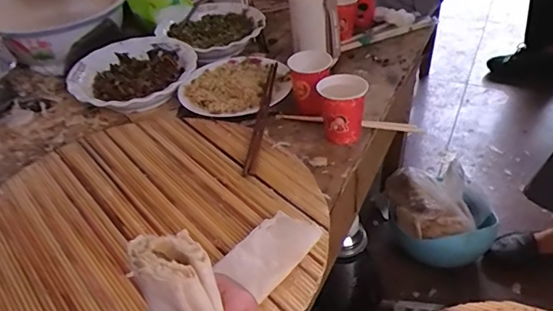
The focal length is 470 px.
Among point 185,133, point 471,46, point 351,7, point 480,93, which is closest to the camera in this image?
point 185,133

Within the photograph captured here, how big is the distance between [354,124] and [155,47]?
468 millimetres

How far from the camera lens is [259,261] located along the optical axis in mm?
504

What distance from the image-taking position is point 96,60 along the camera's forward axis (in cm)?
92.7

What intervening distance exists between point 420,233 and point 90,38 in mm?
792

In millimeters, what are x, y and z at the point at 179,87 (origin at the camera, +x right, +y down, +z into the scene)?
(-169, -119, 823)

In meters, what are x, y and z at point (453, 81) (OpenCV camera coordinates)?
(0.697, -0.289, 1.850)

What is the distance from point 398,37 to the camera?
39.24 inches

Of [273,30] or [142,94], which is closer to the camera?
[142,94]

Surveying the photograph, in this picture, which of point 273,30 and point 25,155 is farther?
point 273,30

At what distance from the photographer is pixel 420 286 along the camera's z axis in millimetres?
1085

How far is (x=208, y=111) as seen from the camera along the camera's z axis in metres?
0.77

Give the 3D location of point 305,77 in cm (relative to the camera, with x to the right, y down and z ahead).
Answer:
(4.6, -12.2, 73.5)

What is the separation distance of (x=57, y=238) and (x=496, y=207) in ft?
3.35

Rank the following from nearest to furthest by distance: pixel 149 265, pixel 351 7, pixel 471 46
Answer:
pixel 149 265
pixel 351 7
pixel 471 46

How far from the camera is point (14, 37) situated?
34.17 inches

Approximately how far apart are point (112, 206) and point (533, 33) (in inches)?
68.55

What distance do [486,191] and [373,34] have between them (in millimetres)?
602

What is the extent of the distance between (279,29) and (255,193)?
0.55 m

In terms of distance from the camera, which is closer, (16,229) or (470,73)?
(16,229)

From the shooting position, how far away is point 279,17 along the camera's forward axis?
1172mm

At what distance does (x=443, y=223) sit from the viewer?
1009 mm

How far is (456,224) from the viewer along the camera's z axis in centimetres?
101.1
